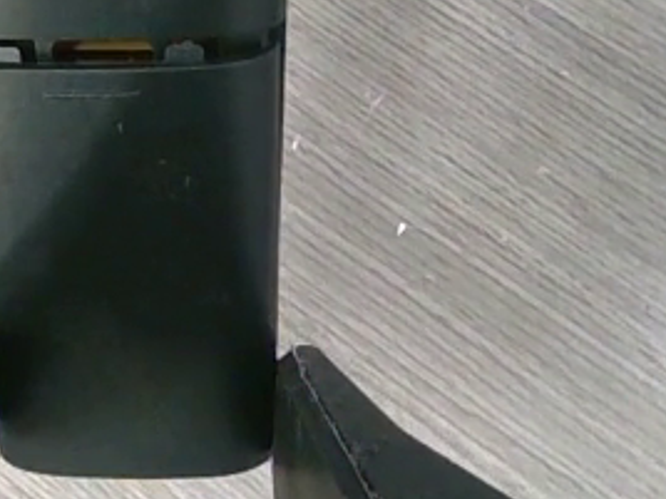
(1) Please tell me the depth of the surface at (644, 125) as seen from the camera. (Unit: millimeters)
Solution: 266 mm
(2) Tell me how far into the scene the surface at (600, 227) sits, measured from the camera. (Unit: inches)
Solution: 10.6 in
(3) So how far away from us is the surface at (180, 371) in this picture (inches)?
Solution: 5.4 in
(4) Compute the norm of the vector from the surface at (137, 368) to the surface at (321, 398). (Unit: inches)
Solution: 1.1 in
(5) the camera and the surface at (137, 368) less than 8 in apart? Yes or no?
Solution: Yes
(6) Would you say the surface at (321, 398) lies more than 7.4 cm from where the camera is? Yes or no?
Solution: Yes
